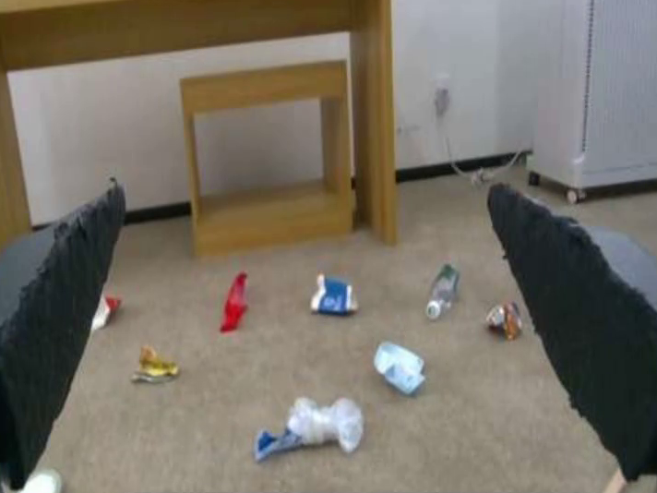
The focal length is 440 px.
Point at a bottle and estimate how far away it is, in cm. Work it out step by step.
Position in the image: (443, 294)
Edges: (435, 318), (452, 267)
Apparent size = √((452 − 435)² + (318 − 267)²) = 54 px
Actual size ≈ 13.8 cm
Depth = focal length × actual size / apparent size = 440 × 13.8 / 54 = 112.4 cm
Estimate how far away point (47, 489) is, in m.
0.722
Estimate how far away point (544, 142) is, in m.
1.782
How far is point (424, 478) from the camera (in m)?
0.703
